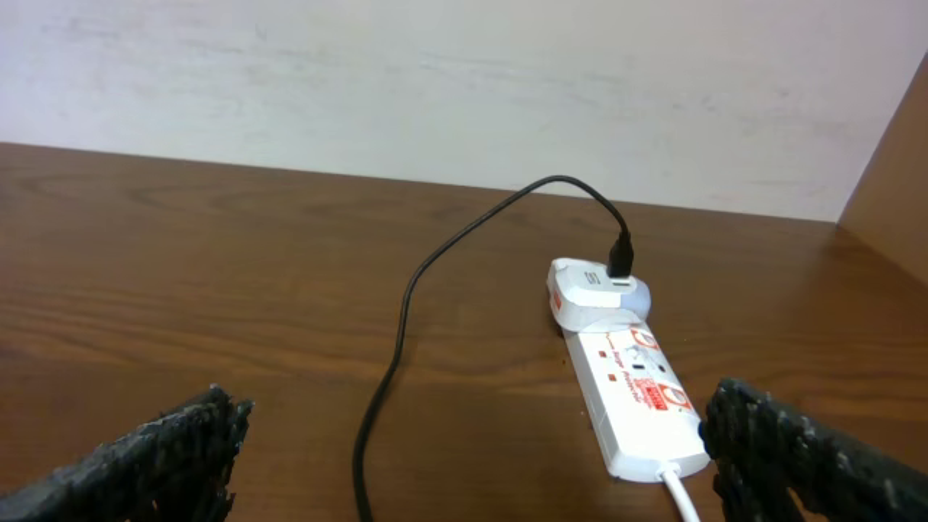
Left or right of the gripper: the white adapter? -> right
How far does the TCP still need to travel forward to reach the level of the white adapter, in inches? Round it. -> 6
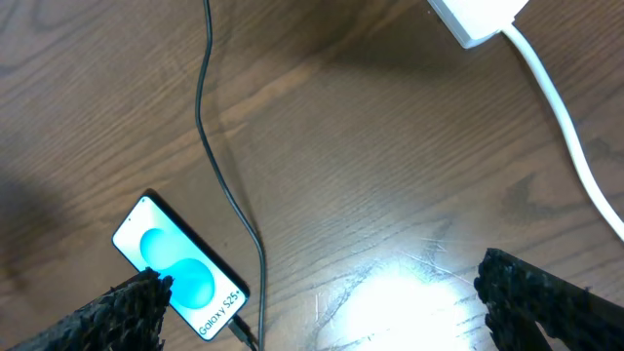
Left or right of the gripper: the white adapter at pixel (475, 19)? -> right
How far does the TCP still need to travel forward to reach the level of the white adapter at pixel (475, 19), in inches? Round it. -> 8
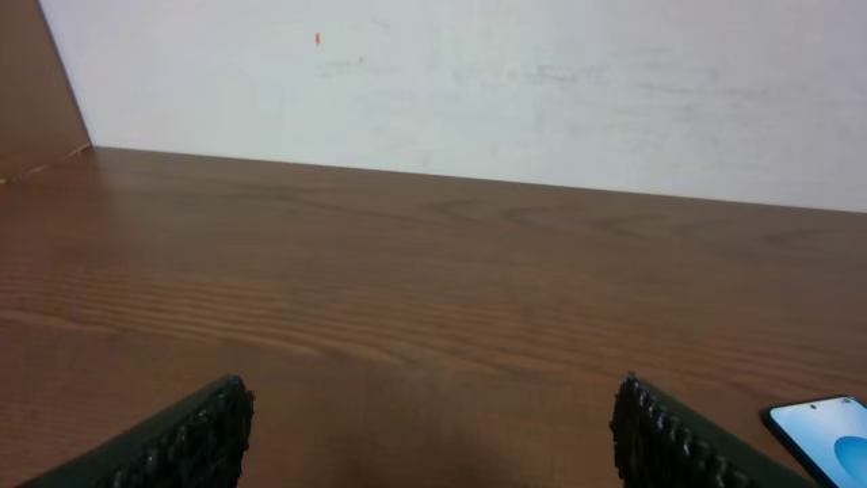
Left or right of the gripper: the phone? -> right
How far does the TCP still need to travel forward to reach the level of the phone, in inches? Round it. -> 5
